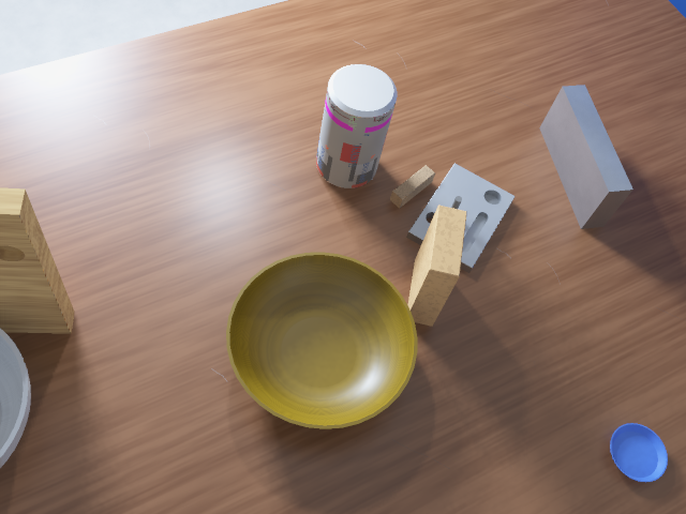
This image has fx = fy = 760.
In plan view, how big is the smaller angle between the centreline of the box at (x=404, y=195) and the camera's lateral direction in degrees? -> 45°.
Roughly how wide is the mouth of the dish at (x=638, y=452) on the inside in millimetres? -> 51 mm.
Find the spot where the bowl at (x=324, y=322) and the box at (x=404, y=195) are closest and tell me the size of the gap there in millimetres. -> 105 mm.
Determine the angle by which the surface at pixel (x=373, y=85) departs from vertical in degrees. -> 90°.
